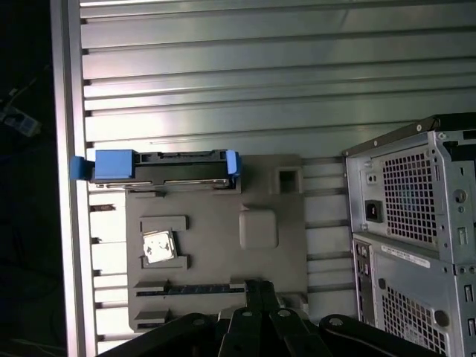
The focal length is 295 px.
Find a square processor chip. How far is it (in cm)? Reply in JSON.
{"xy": [157, 247], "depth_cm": 34.2}
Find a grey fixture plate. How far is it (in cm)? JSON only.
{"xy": [216, 254], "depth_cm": 35.6}
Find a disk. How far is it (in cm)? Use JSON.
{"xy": [160, 170], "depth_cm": 21.1}
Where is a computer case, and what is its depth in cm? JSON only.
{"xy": [409, 223], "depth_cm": 26.2}
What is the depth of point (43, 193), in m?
1.138
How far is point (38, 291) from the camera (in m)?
1.132
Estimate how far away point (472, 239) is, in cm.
19.5
